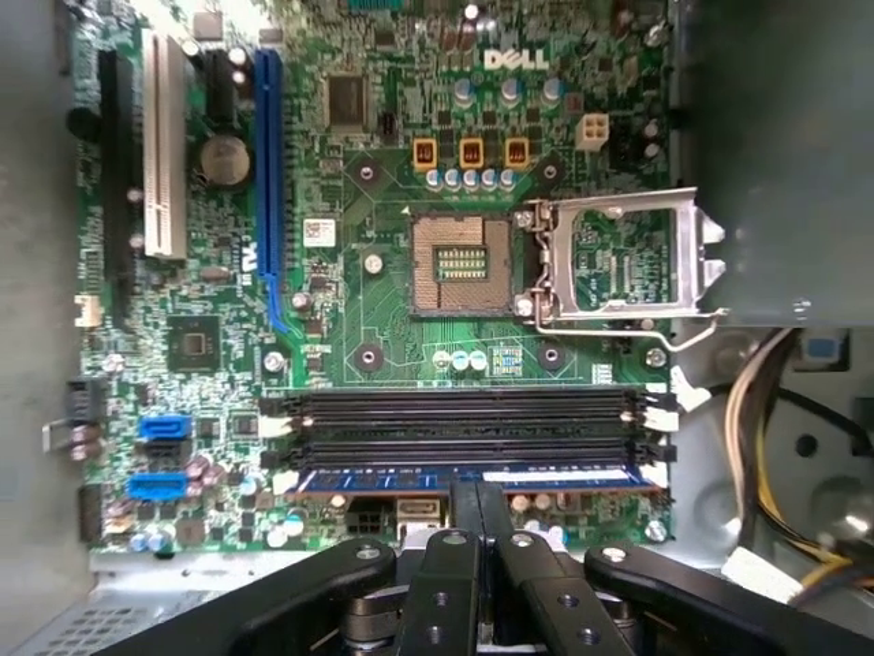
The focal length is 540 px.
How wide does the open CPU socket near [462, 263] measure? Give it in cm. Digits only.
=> 4.1
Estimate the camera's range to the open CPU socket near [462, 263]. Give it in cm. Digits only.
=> 22.1
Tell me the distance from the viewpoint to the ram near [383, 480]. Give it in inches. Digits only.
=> 8.2
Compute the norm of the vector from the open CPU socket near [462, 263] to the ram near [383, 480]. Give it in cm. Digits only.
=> 9.2
